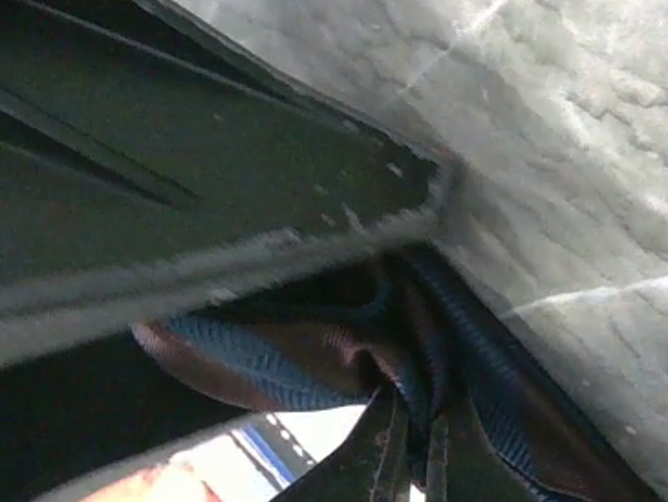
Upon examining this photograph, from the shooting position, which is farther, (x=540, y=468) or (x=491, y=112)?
(x=540, y=468)

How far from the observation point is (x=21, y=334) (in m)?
0.098

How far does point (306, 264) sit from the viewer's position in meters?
0.108

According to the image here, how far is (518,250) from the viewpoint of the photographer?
119mm

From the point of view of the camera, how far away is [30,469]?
0.519ft

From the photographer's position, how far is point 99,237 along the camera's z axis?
0.105m

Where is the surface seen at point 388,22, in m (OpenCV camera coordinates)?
(0.008, -0.032, 0.114)

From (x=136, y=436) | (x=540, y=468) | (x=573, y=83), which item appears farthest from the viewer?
(x=136, y=436)

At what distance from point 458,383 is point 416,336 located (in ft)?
0.039

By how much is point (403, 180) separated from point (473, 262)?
26mm

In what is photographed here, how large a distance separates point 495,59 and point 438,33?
10mm

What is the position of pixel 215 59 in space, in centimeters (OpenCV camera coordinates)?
(-1.6, -2.6, 11.5)

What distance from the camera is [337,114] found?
0.117 m

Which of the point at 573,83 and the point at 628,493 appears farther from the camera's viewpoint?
the point at 628,493

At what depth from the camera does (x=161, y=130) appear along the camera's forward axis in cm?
11.2

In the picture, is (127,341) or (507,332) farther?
(127,341)

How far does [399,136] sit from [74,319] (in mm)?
57

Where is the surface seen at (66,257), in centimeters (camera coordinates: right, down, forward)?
(-3.2, 0.1, 10.3)

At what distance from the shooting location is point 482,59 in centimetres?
10.1

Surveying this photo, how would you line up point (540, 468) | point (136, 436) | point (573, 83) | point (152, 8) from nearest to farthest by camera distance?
point (573, 83)
point (152, 8)
point (540, 468)
point (136, 436)

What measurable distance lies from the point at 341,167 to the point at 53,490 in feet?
0.296

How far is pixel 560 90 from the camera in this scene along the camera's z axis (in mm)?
92

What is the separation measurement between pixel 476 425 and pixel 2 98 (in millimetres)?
76
